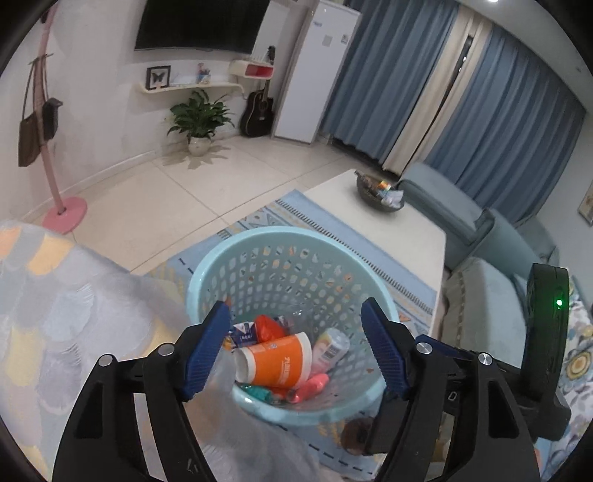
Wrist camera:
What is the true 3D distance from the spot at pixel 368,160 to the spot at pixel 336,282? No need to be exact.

2.50 m

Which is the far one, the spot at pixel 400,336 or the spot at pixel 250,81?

the spot at pixel 250,81

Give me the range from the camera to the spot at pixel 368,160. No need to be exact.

2.48 m

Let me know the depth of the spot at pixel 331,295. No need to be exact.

0.38 m

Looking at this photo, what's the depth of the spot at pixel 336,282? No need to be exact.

0.37 m

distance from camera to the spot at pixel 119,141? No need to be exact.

1.10 m

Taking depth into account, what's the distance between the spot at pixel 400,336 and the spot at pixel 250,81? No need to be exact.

2.36 m

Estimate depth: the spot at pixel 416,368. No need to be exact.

0.06 m

